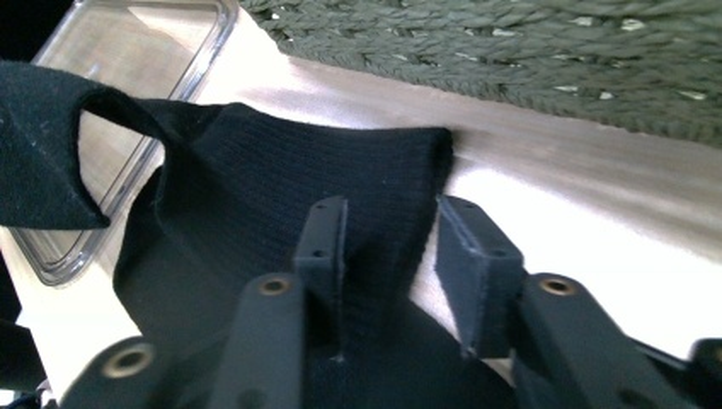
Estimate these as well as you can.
Q: the depth at the ribbed sock @ <256, 212>?
A: Roughly 0.147 m
Q: Quick one: how much further out is pixel <227, 80> than pixel <487, 263>?
A: Roughly 0.137 m
Q: depth of pixel <60, 263>
A: Roughly 0.209 m
Q: Tell me the distance from the camera to pixel <477, 99>.
A: Roughly 0.126 m
Q: Give me the range from the camera to pixel <482, 307>.
A: Roughly 0.070 m
Q: Range to pixel <140, 60>?
A: Roughly 0.267 m
